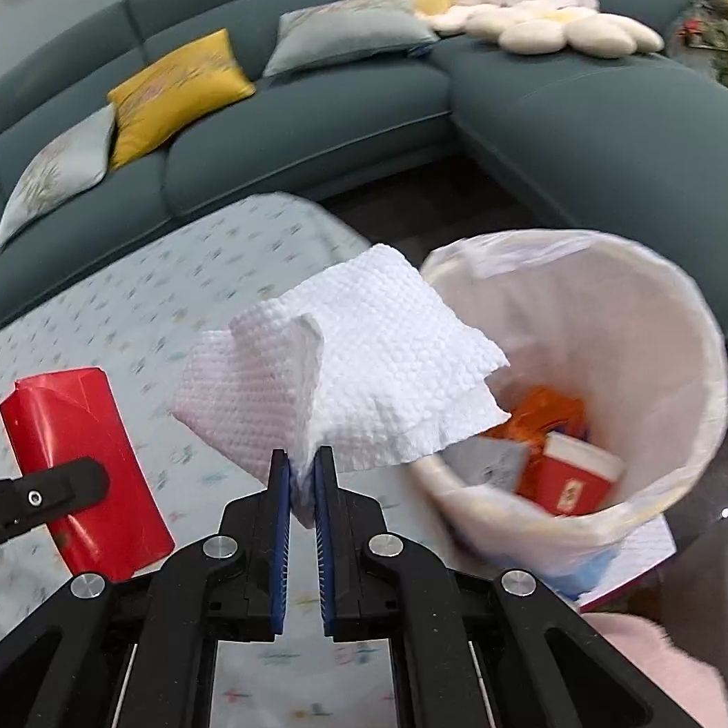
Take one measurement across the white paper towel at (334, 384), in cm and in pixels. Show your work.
Real size ~ 9.2 cm
Opposite edges: (212, 445), (461, 322)
Size in the image = sqrt((461 - 212)**2 + (445 - 322)**2) = 278 px
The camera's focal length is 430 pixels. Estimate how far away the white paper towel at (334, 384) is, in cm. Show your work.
Depth = focal length * real size / size in the image = 430 * 9.2 / 278 = 14.2 cm
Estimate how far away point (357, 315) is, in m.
0.143
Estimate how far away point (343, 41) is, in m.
0.821
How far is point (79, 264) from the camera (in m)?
0.918
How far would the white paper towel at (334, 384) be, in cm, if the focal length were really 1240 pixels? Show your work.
Depth = focal length * real size / size in the image = 1240 * 9.2 / 278 = 41.0 cm
